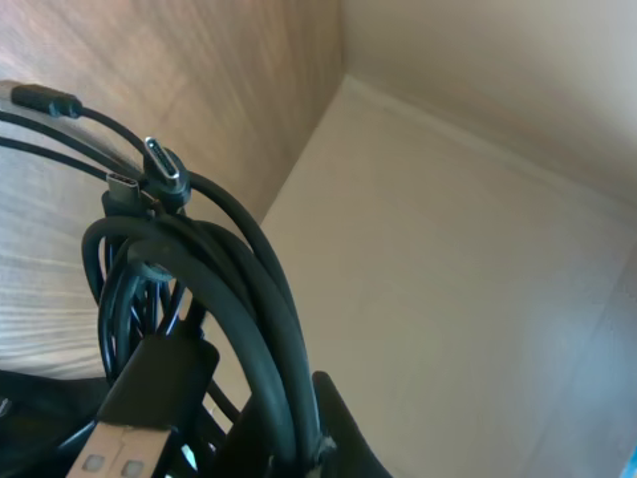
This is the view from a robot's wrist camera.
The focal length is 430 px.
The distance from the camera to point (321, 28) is 26.4 in.
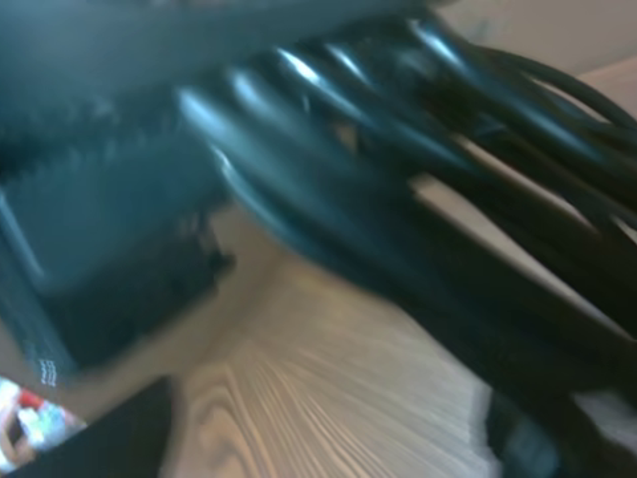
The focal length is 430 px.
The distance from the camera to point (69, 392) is 29.8 in.
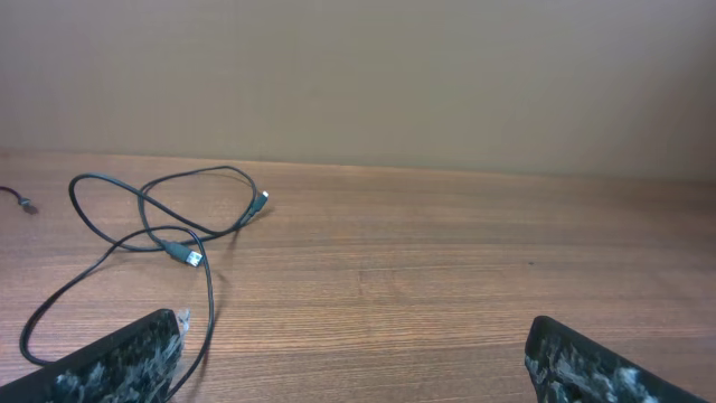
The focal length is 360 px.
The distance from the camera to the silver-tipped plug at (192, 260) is 14.5 in.
